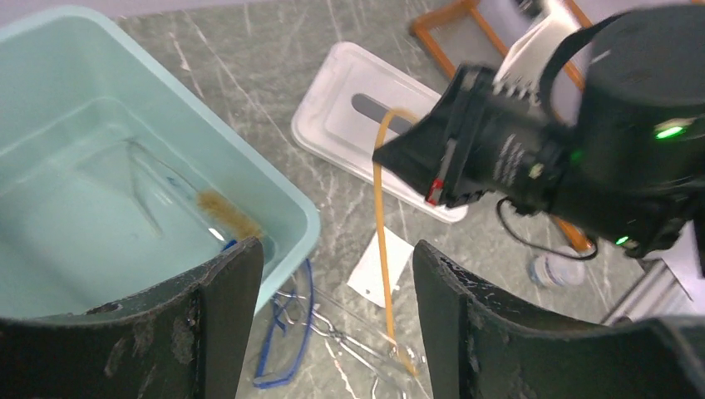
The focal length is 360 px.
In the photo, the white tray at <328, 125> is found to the left of the gripper.
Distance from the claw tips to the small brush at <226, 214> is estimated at 0.257 m.
